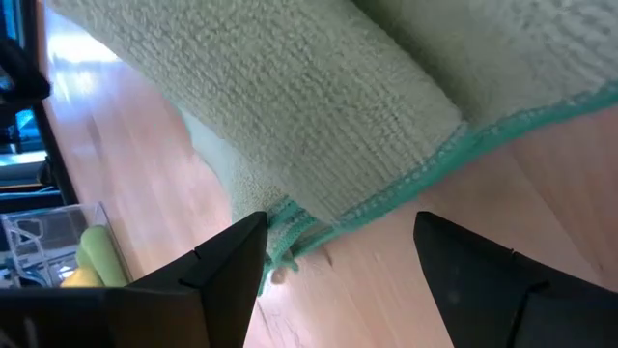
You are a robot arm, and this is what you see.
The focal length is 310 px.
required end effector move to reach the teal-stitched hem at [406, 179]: 1 in to the right, 1 in up, 0 in back
